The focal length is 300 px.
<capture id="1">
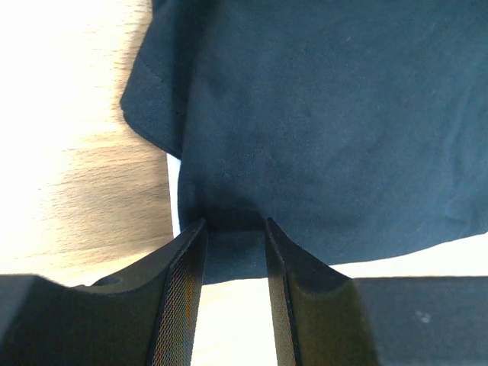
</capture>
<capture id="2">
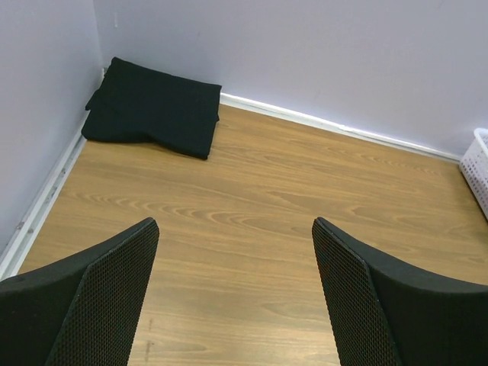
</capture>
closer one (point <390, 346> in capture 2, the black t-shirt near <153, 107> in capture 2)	point <390, 346> in capture 2
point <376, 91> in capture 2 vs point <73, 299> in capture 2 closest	point <73, 299> in capture 2
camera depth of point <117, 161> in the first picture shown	13 cm
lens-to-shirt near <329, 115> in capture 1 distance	15 cm
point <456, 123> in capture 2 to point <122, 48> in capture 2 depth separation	11 cm
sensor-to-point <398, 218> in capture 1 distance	20 cm
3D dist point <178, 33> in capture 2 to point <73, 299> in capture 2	67 cm
